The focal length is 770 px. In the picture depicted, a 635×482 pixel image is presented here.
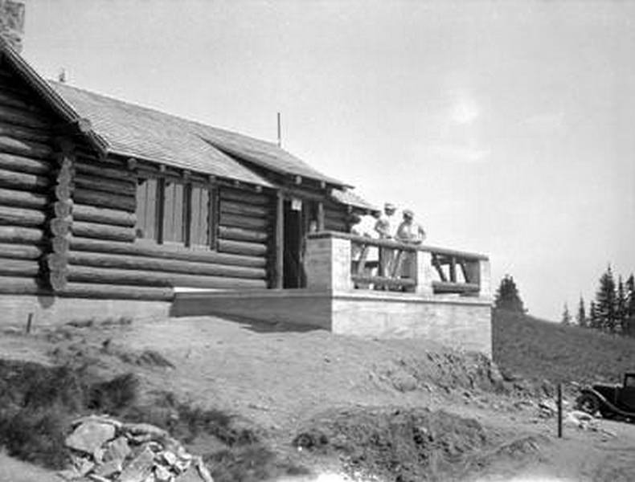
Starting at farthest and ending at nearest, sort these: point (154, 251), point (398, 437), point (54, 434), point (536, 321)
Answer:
point (536, 321)
point (154, 251)
point (398, 437)
point (54, 434)

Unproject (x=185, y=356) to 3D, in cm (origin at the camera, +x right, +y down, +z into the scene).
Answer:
(-221, 192, 1288)

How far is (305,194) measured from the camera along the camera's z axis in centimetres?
2194

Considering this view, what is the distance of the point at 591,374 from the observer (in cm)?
2781

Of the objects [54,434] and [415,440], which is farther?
[415,440]

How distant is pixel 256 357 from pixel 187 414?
366 centimetres

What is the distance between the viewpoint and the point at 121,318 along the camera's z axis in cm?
1681

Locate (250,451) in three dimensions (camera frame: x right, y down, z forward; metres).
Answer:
(-0.78, 2.45, 8.98)

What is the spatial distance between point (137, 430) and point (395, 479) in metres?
3.09

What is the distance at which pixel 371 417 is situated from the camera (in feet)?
34.1

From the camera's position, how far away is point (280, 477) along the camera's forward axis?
28.1 feet

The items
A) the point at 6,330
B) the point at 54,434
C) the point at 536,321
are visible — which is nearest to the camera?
the point at 54,434

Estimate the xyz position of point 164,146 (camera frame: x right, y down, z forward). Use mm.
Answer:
(-3778, -2330, 19047)

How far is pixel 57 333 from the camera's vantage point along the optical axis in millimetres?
13922

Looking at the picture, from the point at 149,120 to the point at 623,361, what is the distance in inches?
917

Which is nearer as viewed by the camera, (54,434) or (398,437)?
(54,434)

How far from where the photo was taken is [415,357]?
15656 millimetres

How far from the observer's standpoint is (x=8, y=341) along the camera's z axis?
12.6 m

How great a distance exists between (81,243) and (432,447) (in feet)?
31.6

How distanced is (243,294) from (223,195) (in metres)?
3.55

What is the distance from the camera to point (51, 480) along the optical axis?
298 inches

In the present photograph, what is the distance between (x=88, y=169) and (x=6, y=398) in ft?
28.9

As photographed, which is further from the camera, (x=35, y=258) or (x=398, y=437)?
(x=35, y=258)
